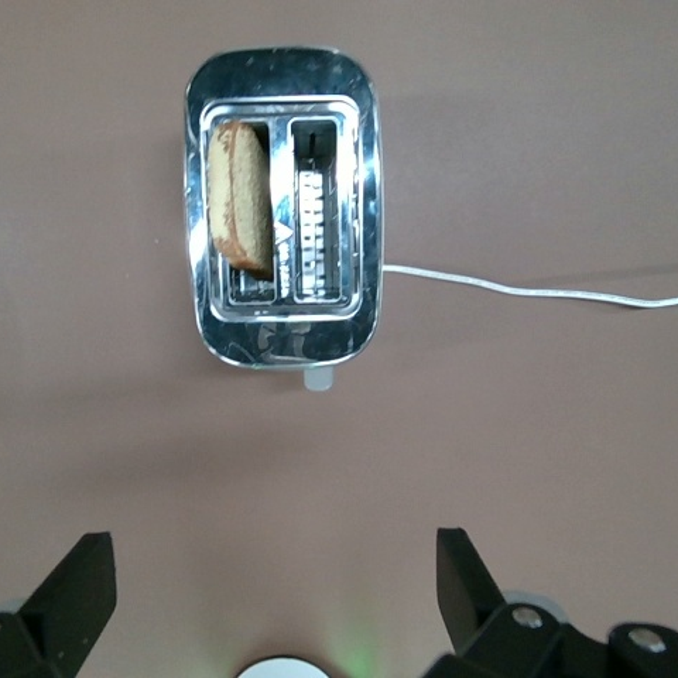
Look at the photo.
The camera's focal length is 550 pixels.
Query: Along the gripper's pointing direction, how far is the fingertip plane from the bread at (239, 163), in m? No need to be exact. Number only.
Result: 0.24
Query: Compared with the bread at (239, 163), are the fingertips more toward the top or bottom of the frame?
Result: Bottom.
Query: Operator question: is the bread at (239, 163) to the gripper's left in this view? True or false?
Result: True.
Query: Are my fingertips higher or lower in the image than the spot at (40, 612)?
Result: Higher.
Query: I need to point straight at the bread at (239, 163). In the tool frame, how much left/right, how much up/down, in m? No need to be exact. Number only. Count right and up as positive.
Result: [-0.04, 0.16]
